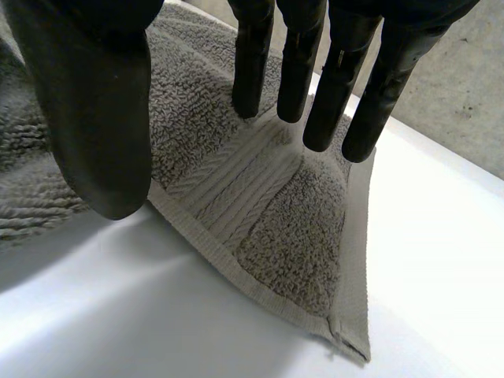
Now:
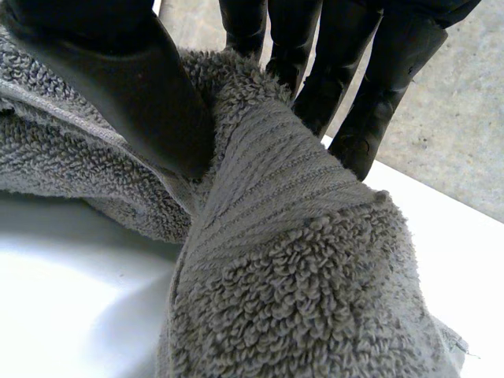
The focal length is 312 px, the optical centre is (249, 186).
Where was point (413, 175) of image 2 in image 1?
[451, 146]
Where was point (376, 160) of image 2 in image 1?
[411, 129]
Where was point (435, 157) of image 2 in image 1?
[480, 128]
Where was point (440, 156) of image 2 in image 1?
[485, 127]
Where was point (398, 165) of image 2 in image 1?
[436, 135]
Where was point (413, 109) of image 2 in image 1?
[461, 72]
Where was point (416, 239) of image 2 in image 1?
[448, 211]
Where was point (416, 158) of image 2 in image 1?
[458, 128]
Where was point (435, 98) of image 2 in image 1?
[490, 61]
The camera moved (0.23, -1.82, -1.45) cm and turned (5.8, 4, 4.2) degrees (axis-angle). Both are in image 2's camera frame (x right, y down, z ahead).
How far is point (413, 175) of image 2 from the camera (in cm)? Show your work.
In image 1: (451, 146)
Lens distortion: small
Without the rotation = (451, 146) rotated by (-5.8, -4, -4.2) degrees = (418, 166)
Shift in y = 166 - 175 = -9 px, too small to triangulate
Depth ≈ 62.5 cm
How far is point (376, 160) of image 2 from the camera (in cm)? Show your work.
In image 1: (411, 129)
Lens distortion: small
Without the rotation = (411, 129) rotated by (-5.8, -4, -4.2) degrees = (379, 152)
Shift in y = 152 - 160 = -8 px, too small to triangulate
Depth ≈ 65.4 cm
